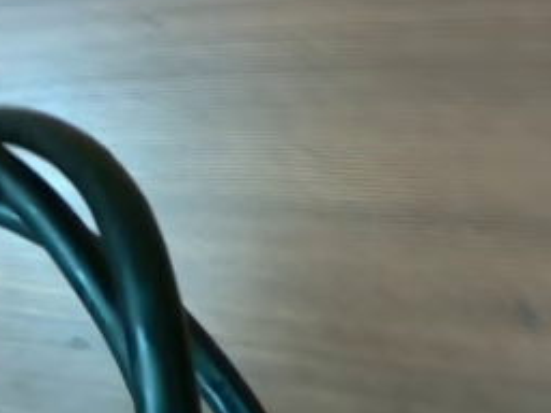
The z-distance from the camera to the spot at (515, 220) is 273 millimeters.
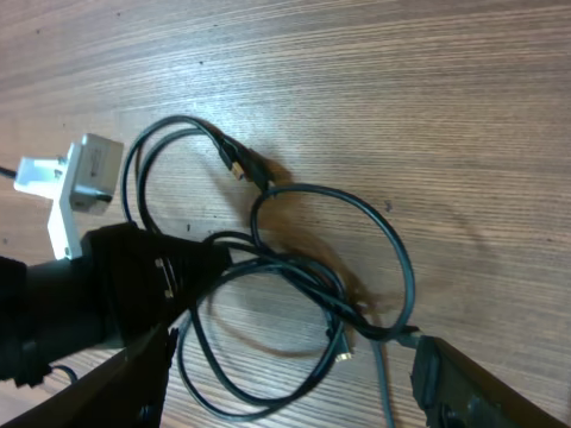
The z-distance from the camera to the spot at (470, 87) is 251 millimeters.
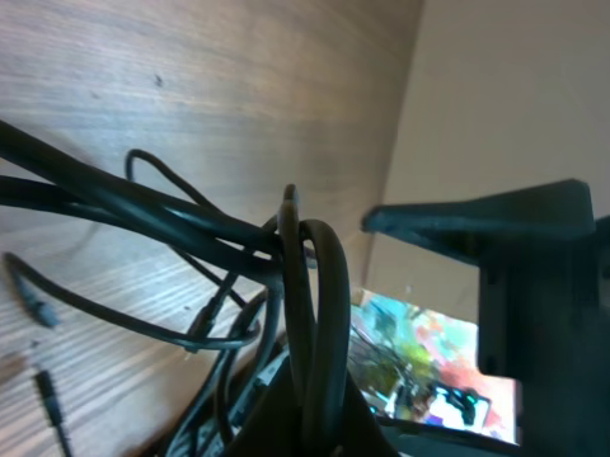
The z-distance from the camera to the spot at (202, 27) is 347 millimeters.
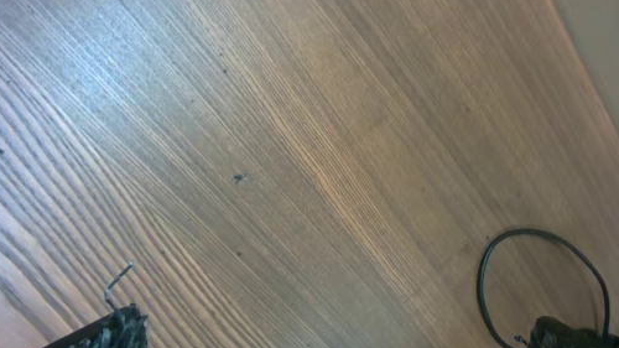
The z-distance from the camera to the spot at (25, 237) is 304 millimeters.
